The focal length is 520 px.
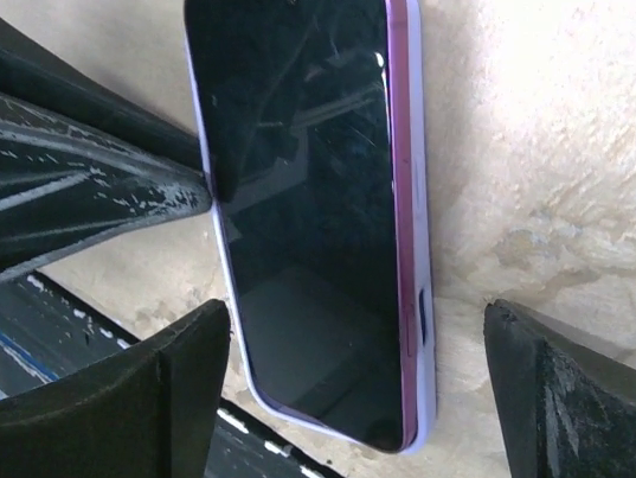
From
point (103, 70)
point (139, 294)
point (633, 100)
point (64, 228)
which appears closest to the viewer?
point (633, 100)

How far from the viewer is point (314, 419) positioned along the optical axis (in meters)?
0.174

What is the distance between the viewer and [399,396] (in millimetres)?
148

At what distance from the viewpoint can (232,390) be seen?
229 mm

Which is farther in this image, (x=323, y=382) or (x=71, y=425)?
(x=323, y=382)

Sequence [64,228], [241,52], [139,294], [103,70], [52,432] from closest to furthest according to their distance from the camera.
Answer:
[52,432], [241,52], [64,228], [103,70], [139,294]

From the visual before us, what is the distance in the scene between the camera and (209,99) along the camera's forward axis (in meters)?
0.155

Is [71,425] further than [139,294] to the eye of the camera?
No

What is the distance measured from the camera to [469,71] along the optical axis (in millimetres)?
130

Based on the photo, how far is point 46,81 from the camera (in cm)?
15.5

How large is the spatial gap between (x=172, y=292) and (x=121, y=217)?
0.238ft

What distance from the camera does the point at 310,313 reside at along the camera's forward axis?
15.3 cm

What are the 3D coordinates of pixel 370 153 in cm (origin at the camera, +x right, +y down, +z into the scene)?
(1.3, -2.1, 12.8)

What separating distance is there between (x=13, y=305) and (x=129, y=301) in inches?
4.13

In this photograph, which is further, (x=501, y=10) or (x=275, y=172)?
(x=275, y=172)

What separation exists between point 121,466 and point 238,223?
0.090 m

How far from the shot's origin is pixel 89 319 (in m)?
0.271

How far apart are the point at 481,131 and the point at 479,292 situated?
0.047 metres

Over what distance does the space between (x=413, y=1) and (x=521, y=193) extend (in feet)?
0.181

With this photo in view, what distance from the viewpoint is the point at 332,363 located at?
0.154 m

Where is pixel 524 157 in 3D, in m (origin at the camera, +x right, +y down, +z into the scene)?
(0.053, -0.021, 0.129)

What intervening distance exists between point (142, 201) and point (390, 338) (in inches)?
3.33

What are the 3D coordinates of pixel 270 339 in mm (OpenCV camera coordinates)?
(-15, 34, 172)
